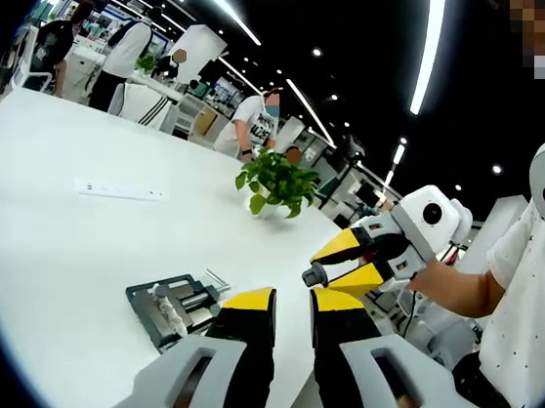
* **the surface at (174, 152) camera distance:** 88.8 centimetres
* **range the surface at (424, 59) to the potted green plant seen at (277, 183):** 188.9 centimetres
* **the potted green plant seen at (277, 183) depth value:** 81.5 centimetres
